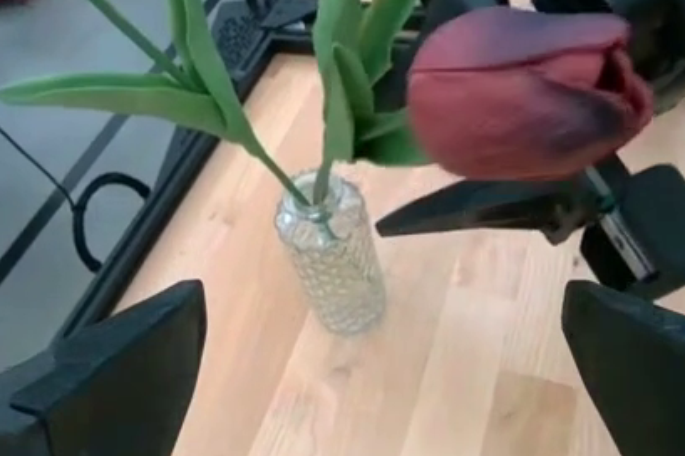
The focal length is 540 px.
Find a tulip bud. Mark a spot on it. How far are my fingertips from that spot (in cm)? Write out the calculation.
Where the fingertips would meet: at (386, 314), depth ≈ 11.0 cm
Tulip bud: at (523, 89), depth ≈ 9.4 cm
Forward = object depth − fingertip depth = 9.4 − 11.0 = -1.6 cm
Right of the fingertips ≈ 2.2 cm
Down from the fingertips ≈ -4.2 cm
Distance = √(forward² + right² + down²) = √((-1.6)² + 2.2² + (-4.2)²) = 5.0 cm
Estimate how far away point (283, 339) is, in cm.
39.7
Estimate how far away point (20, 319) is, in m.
1.519
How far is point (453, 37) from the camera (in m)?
0.108
